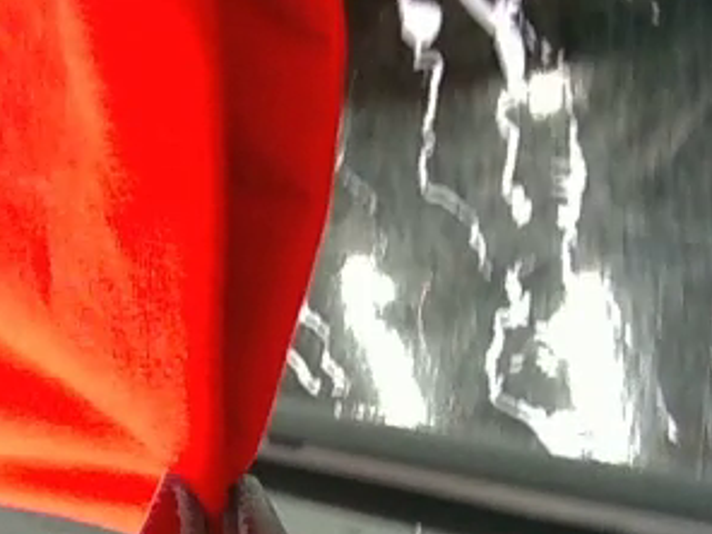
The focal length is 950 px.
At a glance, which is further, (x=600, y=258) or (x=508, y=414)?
(x=508, y=414)

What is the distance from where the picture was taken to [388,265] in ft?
0.673

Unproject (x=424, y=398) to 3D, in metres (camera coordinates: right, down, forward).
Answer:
(0.016, 0.032, 0.228)

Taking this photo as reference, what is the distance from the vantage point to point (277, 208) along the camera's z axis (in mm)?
158

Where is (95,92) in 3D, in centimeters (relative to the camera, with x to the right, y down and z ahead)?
(-4.2, -2.8, 15.2)

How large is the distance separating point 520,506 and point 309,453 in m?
0.063

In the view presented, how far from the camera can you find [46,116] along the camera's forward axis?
0.574ft

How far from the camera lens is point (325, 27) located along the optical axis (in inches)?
6.14

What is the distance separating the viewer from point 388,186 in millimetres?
192

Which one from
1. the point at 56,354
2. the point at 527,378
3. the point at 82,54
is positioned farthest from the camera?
the point at 527,378

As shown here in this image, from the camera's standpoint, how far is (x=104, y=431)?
6.78 inches

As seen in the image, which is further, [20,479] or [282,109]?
[20,479]

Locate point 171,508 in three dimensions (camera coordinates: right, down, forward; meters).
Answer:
(-0.024, 0.032, 0.120)

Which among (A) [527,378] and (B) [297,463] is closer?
(A) [527,378]

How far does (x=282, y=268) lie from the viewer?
0.157 metres

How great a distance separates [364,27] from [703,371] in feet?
0.295

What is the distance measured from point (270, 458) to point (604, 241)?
14.0cm

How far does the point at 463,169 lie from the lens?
0.181 meters

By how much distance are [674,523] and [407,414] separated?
0.065 meters

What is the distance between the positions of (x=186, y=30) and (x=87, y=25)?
16 millimetres

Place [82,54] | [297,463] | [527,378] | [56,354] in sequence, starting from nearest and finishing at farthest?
1. [82,54]
2. [56,354]
3. [527,378]
4. [297,463]

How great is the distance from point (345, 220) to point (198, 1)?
0.219ft

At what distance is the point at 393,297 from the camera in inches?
8.29
